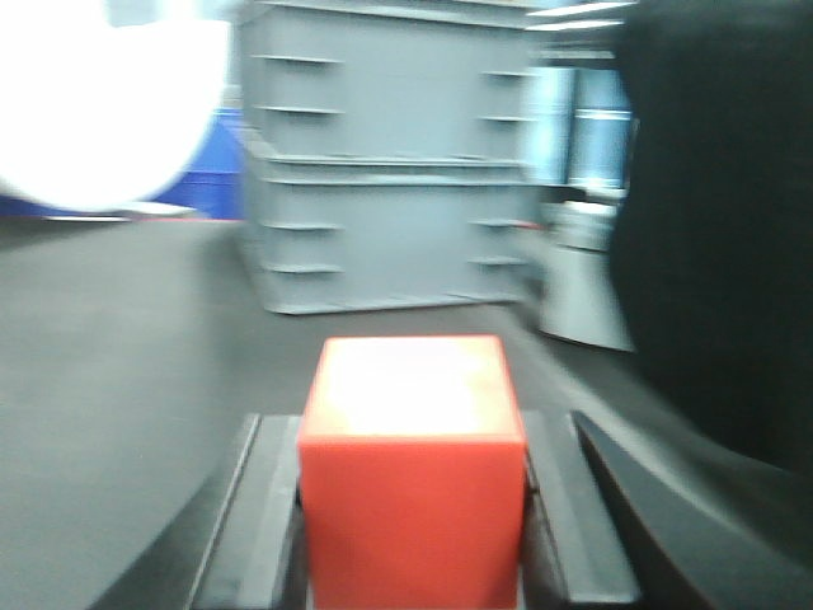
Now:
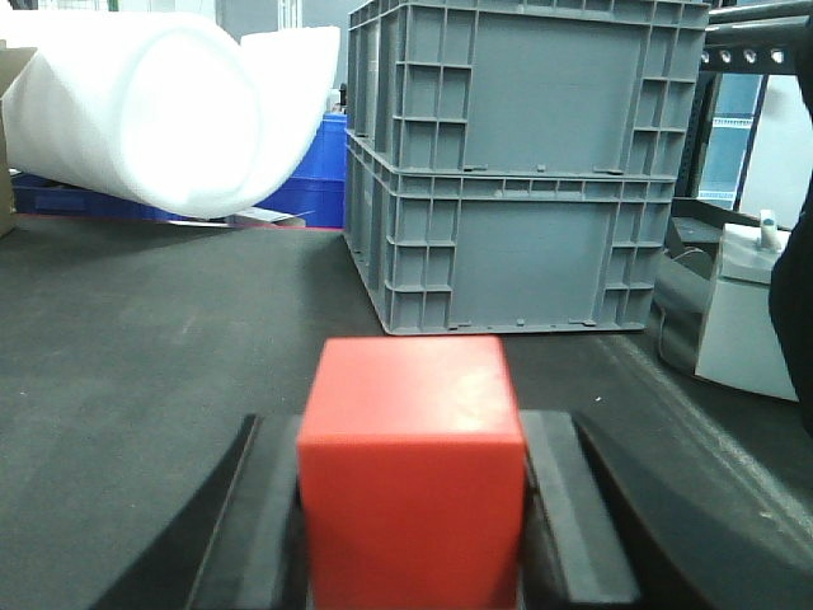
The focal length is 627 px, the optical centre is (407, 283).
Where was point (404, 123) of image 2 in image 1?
[284, 114]
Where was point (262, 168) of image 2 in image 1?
[152, 161]
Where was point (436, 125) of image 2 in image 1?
[314, 115]
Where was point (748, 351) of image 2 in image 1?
[589, 309]
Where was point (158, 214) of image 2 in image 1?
[45, 210]
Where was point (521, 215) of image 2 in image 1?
[396, 198]
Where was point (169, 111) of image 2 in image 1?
[51, 105]
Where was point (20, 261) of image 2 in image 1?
out of view
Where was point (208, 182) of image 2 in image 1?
[97, 175]
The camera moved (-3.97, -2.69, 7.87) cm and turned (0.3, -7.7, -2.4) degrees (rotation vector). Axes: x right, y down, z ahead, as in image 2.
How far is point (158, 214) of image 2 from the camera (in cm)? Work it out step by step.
In image 1: (45, 210)
Lens distortion: small
Corrected for the turn = (45, 210) rotated by (-0.3, 7.7, 2.4) degrees = (153, 205)
Disparity in y = 205 - 214 = -9 px, too small to triangulate
Depth ~ 140.9 cm
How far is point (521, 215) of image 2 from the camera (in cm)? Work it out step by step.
In image 1: (396, 198)
Lens distortion: small
Corrected for the turn = (396, 198) rotated by (-0.3, 7.7, 2.4) degrees = (484, 202)
Disparity in x = 484 - 521 = -37 px
Pixels from centre = 484 - 407 = 77 px
Depth = (focal length * move right - pixels from centre * move ahead) / disparity = (627 * (-3.97) - 77 * 7.87) / (-37) = (-2489.19 - 605.99) / (-37) = -3095.18 / (-37) = 83.7 cm
